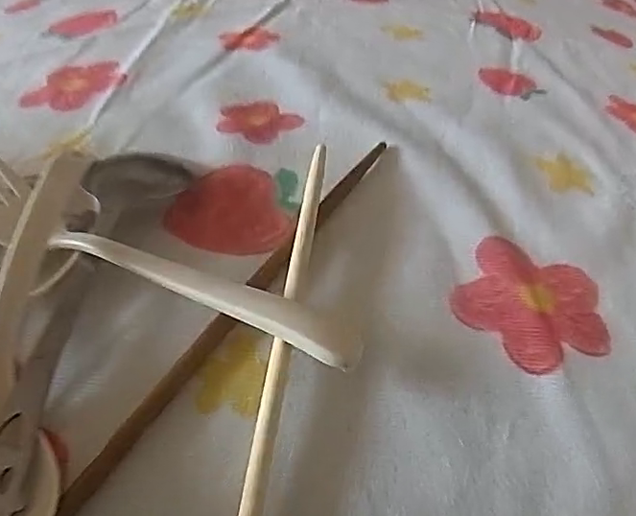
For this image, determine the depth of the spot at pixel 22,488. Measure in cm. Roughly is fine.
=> Along the camera's viewing axis, the spot at pixel 22,488 is 12 centimeters out.
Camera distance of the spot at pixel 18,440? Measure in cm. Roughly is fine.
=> Along the camera's viewing axis, the spot at pixel 18,440 is 13 centimeters out.
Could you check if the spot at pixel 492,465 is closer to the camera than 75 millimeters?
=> no
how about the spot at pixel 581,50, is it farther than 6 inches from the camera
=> yes
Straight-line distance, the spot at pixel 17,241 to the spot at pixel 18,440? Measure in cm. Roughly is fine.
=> A straight line from the spot at pixel 17,241 to the spot at pixel 18,440 would be 6 centimeters long.
